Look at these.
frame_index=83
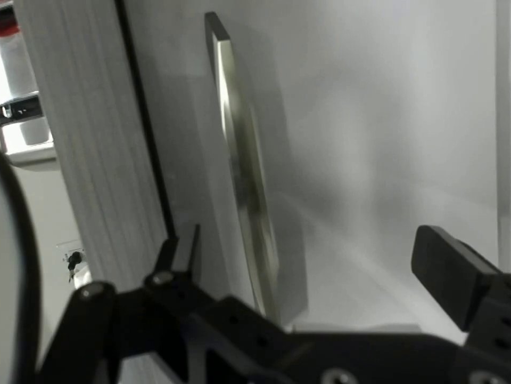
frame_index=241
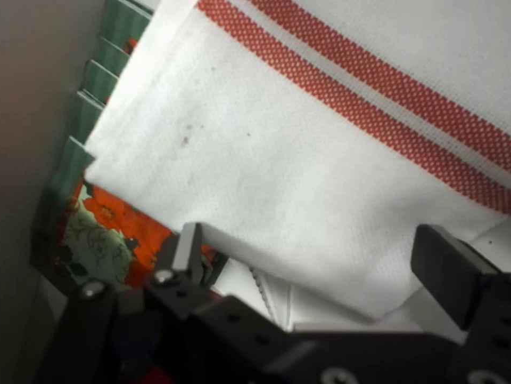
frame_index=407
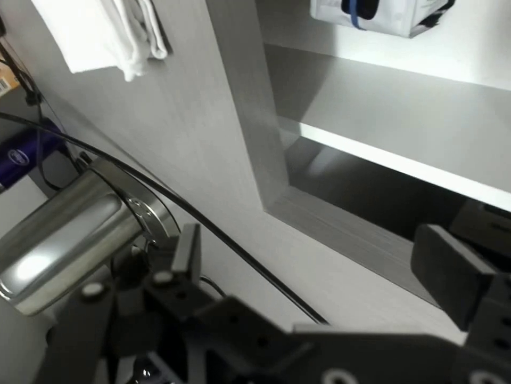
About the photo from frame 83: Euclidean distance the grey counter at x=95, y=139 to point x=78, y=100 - 1.7 centimetres
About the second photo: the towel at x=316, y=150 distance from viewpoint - 15.5 centimetres
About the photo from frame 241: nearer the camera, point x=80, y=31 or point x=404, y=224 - point x=404, y=224
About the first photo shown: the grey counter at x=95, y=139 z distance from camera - 16.0 centimetres
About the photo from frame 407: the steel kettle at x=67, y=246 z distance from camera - 56.1 centimetres
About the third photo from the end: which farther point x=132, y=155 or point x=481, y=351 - point x=132, y=155
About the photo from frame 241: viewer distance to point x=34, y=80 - 19.1 centimetres
